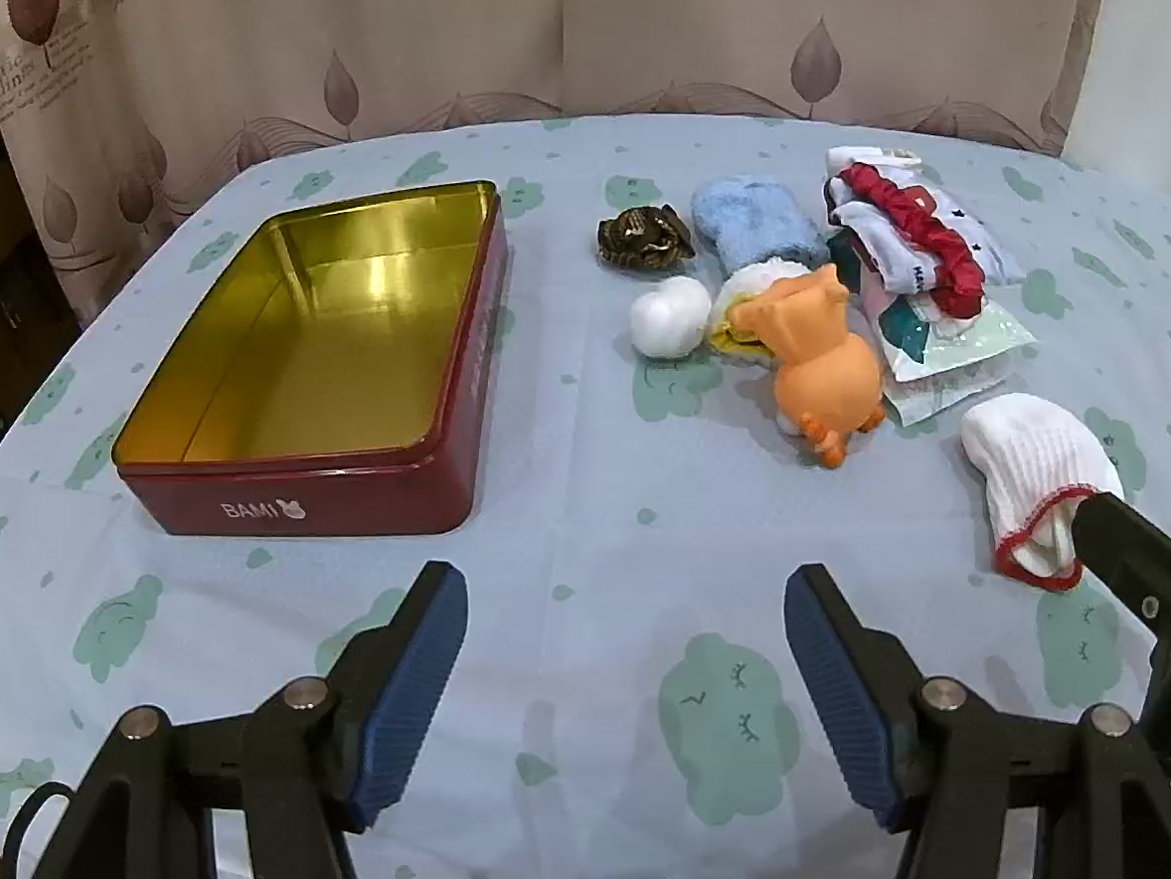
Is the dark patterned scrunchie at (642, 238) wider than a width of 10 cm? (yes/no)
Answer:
no
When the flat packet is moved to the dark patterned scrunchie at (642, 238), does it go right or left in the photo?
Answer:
left
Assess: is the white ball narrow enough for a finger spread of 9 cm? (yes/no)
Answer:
yes
